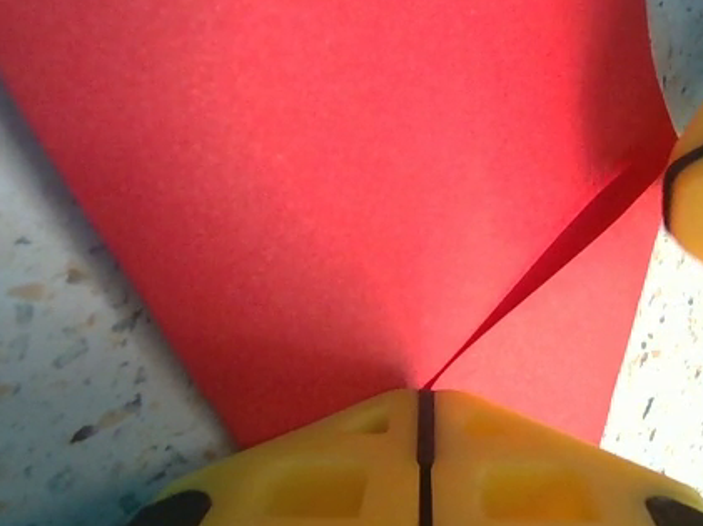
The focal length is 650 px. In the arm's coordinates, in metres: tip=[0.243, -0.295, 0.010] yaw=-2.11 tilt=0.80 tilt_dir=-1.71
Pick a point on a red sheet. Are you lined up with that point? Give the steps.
Red sheet: pixel (314, 35)
Spot straight below the gripper: (412, 415)
Error right in the picture ≈ -0.016 m
Error up in the picture ≈ 0.054 m
Picture right, in the arm's axes = (cos(yaw), sin(yaw)) = (cos(-2.11), sin(-2.11)) = (-0.513, -0.858)
Picture up, in the arm's axes = (-sin(yaw), cos(yaw)) = (0.858, -0.513)
Move = error right × picture right + error up × picture up = -0.016 × (-0.513, -0.858) + 0.054 × (0.858, -0.513) = (0.055, -0.014) m
Target = tip + move = (0.243, -0.295) + (0.055, -0.014) = (0.298, -0.309) m
Distance to move = √(0.055² + (-0.014)²) = 0.057 m
Lined up (within 0.02 m)? 0.057 ≥ 0.02, so no
